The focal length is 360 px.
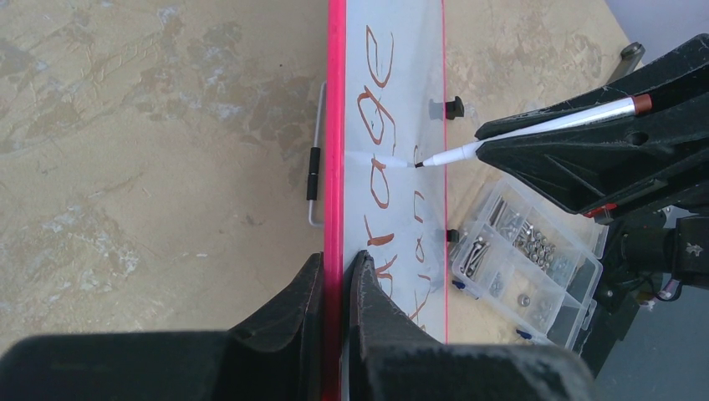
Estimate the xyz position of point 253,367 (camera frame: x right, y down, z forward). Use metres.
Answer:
(-0.013, 0.020, 0.043)

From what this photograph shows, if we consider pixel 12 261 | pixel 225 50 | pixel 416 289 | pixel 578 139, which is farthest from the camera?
pixel 225 50

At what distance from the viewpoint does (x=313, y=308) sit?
0.298ft

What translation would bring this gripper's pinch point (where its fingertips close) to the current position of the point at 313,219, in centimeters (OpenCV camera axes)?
(-3.9, -0.8, 21.9)

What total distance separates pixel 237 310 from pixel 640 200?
1.059ft

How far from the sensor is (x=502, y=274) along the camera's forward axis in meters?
0.444

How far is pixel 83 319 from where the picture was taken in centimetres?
29.1

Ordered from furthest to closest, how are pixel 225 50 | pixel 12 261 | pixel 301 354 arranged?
pixel 225 50 → pixel 12 261 → pixel 301 354

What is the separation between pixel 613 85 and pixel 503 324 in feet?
1.088

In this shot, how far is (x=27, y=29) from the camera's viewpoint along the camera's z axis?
0.947ft

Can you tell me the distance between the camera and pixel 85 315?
29.2 cm

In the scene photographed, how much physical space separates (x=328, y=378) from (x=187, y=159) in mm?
280

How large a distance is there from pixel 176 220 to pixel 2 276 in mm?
127

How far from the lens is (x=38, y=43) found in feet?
0.953

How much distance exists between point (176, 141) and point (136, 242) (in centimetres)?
9.5

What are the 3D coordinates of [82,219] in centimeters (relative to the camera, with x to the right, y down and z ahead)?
(-23.1, 1.3, 29.5)

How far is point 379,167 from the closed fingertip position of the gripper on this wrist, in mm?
49

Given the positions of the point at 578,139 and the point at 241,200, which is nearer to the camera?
the point at 578,139

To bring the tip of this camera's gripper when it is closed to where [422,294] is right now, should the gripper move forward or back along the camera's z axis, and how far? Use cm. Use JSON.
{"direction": "forward", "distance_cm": 12.2}

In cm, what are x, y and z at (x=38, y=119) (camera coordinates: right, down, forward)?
(-26.0, -6.8, 28.8)

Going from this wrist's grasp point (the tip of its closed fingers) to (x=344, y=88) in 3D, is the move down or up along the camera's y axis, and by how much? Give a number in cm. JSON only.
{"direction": "up", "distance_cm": 6.7}

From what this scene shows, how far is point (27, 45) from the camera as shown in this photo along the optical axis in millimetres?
288

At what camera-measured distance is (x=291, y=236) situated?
14.10 inches

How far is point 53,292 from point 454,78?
456mm

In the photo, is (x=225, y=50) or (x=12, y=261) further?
(x=225, y=50)

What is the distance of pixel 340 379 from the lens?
111 millimetres
